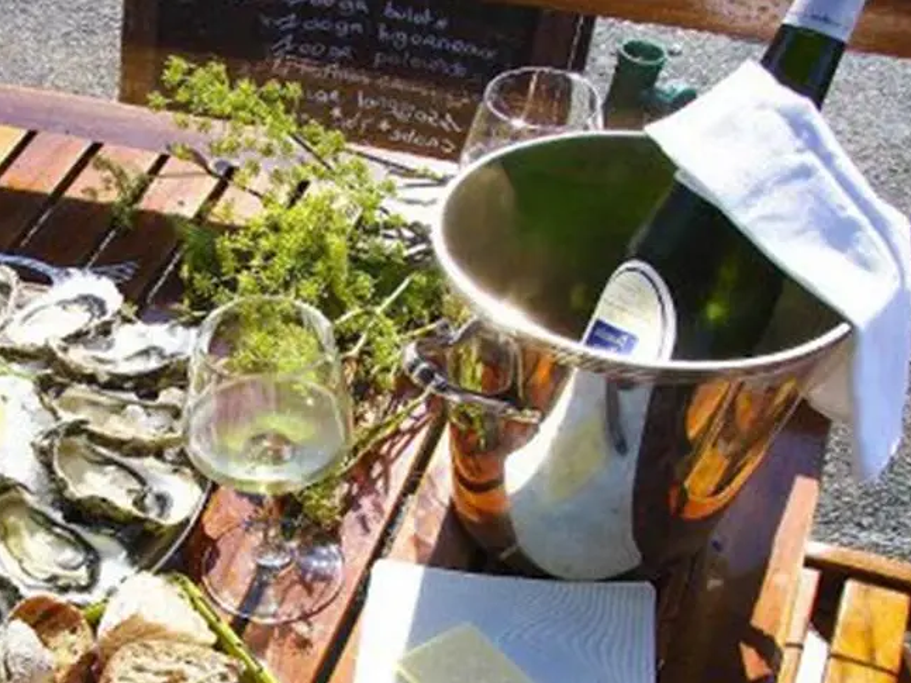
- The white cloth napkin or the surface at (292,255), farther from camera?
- the surface at (292,255)
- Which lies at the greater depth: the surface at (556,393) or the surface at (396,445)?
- the surface at (396,445)
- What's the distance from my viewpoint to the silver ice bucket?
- 115.4 centimetres
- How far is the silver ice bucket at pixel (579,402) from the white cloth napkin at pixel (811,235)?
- 14.8 centimetres
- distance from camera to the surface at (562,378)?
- 114.7 centimetres
